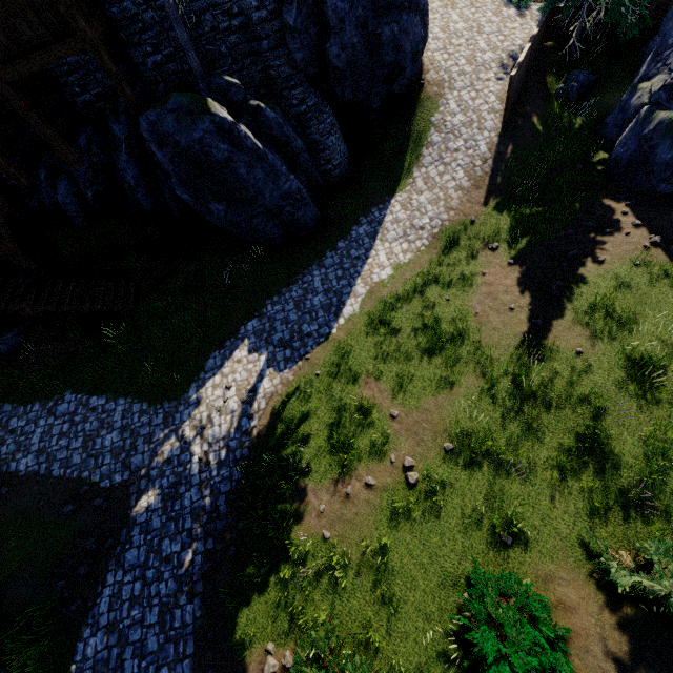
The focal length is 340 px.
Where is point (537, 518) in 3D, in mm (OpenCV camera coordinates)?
(4748, 4301, 7934)

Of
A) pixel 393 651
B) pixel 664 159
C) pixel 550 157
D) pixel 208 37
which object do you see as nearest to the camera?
pixel 393 651

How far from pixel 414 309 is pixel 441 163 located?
23.3 feet

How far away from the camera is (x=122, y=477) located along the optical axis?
36.1 ft

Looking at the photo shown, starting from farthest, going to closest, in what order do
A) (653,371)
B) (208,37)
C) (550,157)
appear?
1. (550,157)
2. (208,37)
3. (653,371)

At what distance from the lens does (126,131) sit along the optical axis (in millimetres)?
13305

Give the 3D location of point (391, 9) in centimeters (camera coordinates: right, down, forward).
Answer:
(201, -1187, 1223)

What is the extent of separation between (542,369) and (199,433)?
10.8 metres

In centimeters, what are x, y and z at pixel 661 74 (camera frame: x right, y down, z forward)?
(1133, -914, 1172)

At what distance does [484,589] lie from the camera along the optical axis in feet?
22.8

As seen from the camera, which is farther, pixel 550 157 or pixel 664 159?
pixel 550 157

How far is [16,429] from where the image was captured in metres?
12.1

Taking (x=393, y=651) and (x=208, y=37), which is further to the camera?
(x=208, y=37)

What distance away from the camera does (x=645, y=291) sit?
392 inches

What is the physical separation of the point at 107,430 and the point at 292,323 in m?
7.49

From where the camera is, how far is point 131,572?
372 inches

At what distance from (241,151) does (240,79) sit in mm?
4385

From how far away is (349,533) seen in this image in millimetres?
8688

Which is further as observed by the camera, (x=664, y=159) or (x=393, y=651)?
(x=664, y=159)

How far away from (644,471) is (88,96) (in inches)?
829

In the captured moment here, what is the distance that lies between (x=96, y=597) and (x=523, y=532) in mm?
11427

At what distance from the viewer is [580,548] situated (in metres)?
7.48

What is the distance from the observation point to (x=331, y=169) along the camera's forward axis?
1594 centimetres
